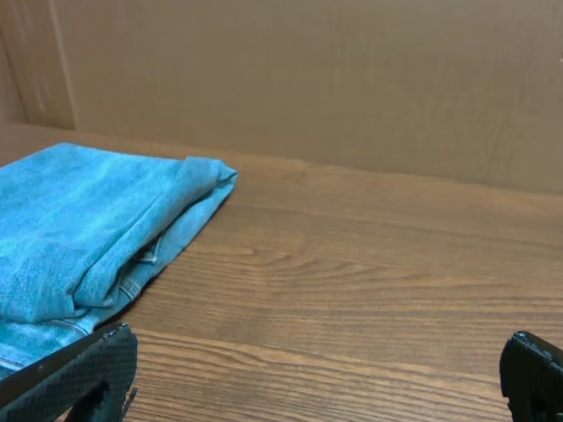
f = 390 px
<question>What's the sideways correction so the jaws line up with the denim? [m]</question>
<answer>To be in line with the denim, the fingertips should slide 0.225 metres to the left.</answer>
<question>Still short of the denim after the jaws advance 0.39 metres straight ahead?</question>
<answer>nope</answer>
